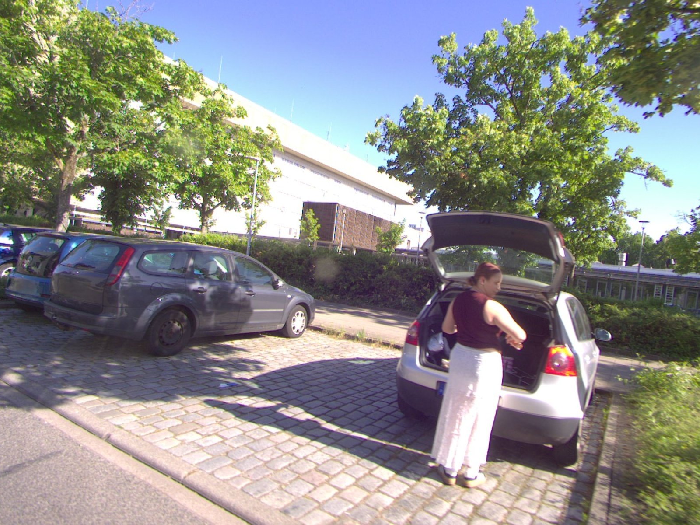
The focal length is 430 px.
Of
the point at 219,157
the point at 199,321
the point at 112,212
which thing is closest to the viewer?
the point at 199,321

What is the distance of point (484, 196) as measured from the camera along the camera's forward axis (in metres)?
12.0

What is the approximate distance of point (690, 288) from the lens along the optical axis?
43237 mm

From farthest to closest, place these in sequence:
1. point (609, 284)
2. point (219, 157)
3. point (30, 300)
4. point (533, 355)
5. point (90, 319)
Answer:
point (609, 284), point (219, 157), point (30, 300), point (90, 319), point (533, 355)

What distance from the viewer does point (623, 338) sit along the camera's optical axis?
970 cm

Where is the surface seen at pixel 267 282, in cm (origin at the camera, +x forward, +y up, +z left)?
(754, -34, 141)

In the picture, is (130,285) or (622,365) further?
(622,365)

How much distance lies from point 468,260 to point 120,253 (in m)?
4.34

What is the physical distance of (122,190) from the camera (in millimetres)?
24954

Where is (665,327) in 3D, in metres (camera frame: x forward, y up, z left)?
(9.27, -1.40, -7.11)

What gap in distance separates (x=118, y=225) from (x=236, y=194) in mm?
10785

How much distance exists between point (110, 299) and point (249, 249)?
1095 cm

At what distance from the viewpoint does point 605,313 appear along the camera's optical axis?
10263 millimetres

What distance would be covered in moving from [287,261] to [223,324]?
9.40 metres

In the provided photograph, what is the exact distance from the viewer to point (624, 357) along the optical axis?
9.11m

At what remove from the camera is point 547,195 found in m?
14.2

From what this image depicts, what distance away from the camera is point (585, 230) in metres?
26.2

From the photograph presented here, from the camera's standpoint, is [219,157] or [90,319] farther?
[219,157]

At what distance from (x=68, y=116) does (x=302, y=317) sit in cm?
655

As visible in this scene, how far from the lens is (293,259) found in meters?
16.0

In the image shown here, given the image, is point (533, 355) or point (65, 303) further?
point (65, 303)

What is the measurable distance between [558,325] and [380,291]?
996 centimetres

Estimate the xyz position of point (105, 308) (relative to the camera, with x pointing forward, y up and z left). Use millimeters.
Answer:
(5376, -540, 2930)
